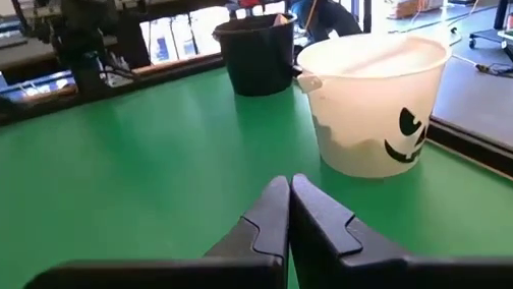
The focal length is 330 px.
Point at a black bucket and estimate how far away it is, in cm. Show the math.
Position in the image: (257, 42)
Edges: (224, 57), (292, 53)
Size in pixels = √((292 − 224)² + (57 − 53)²) = 68 px
True size ≈ 11.8 cm
Depth = focal length × true size / size in pixels = 330 × 11.8 / 68 = 57.3 cm
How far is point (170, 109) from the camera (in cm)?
57.6
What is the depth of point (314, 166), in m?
0.371
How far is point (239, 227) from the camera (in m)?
0.067
